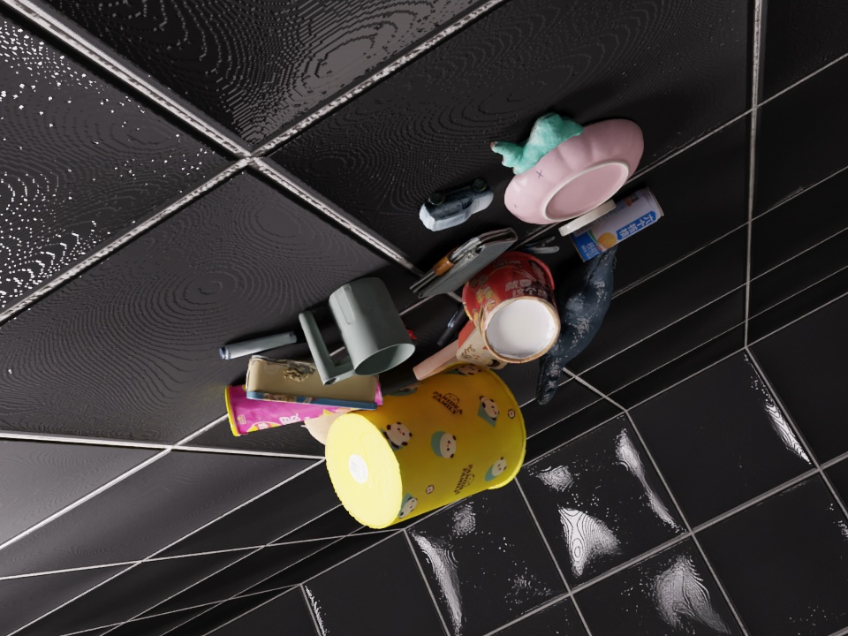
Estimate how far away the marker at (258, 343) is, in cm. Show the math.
Opposite edges: (219, 354), (297, 336)
Actual size parallel to the image plane ≈ 10.5 cm
Size in pixels = √((297 - 219)² + (354 - 336)²) = 80 px
Focal length ≈ 810 px
Depth = focal length · actual size / size in pixels = 810 · 10.5 / 80 = 106.3 cm
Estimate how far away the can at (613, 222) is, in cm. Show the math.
Opposite edges: (575, 247), (657, 199)
Actual size parallel to the image plane ≈ 13.8 cm
Size in pixels = √((657 - 575)² + (247 - 199)²) = 95 px
Depth = focal length · actual size / size in pixels = 810 · 13.8 / 95 = 117.7 cm
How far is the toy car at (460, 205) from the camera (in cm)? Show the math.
Opposite edges: (419, 218), (493, 192)
Actual size parallel to the image plane ≈ 9.1 cm
Size in pixels = √((493 - 419)² + (218 - 192)²) = 78 px
Depth = focal length · actual size / size in pixels = 810 · 9.1 / 78 = 94.5 cm
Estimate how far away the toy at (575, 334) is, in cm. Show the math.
Opposite edges: (616, 246), (540, 404)
Actual size parallel to the image plane ≈ 29.4 cm
Size in pixels = √((616 - 540)² + (404 - 246)²) = 175 px
Depth = focal length · actual size / size in pixels = 810 · 29.4 / 175 = 136.1 cm
